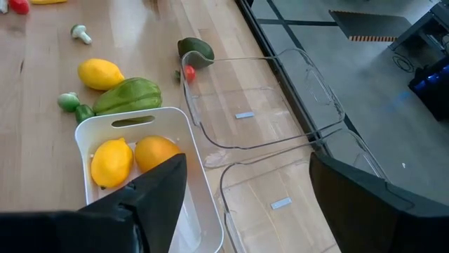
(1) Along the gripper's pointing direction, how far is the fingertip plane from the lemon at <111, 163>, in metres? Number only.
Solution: 0.160
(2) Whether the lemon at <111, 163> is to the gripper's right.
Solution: nope
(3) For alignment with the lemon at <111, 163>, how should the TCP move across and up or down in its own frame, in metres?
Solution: left by 0.156; down by 0.090
